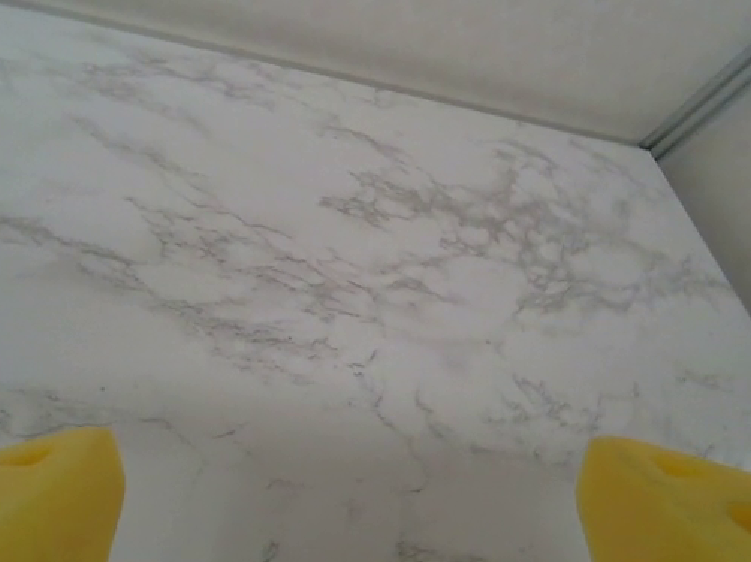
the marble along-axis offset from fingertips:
304 mm
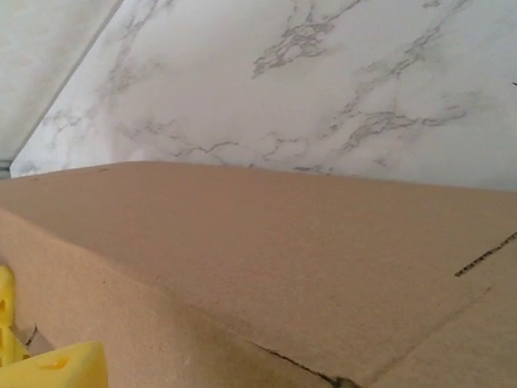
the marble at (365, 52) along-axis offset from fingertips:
184 mm
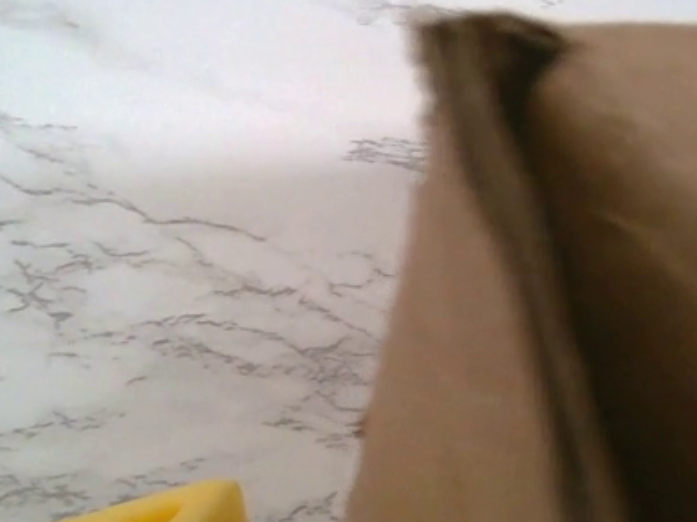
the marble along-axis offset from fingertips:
168 mm
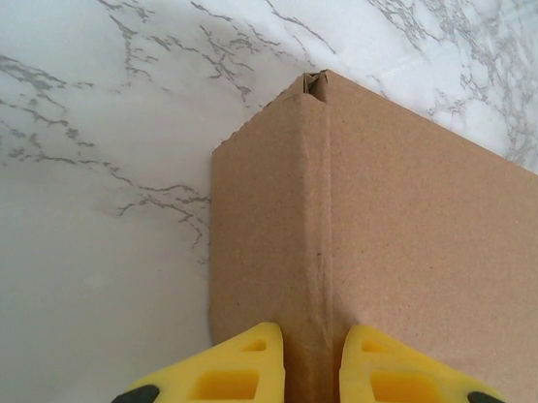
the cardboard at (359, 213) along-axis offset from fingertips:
17 mm
